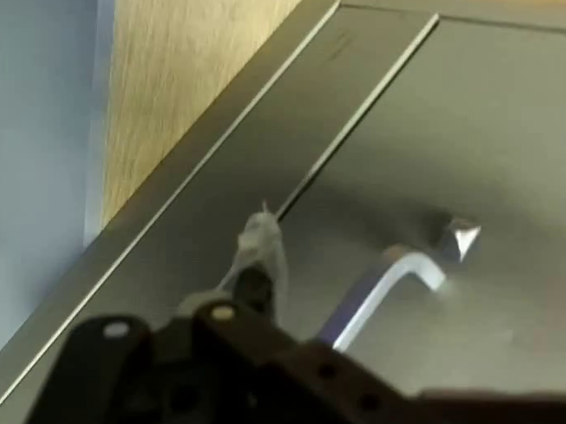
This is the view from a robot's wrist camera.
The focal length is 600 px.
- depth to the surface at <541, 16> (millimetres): 286
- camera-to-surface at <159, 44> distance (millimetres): 372
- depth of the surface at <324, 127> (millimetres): 315
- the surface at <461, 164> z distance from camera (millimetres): 259
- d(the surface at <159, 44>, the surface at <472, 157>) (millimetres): 210
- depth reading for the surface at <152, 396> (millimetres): 114
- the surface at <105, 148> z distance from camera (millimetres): 377
